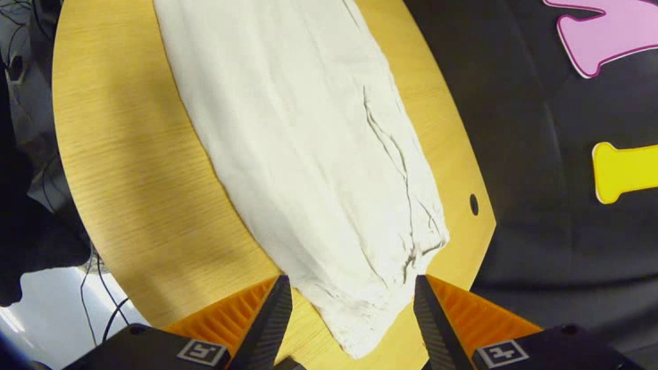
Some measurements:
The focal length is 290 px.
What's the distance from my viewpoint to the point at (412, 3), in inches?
approx. 23.0 in

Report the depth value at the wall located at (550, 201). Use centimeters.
approx. 56.6 cm

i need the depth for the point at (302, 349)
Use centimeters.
approx. 22.4 cm

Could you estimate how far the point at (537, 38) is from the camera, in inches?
approx. 15.3 in

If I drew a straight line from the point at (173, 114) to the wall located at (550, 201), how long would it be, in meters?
approx. 0.784 m

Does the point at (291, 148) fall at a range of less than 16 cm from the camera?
nope

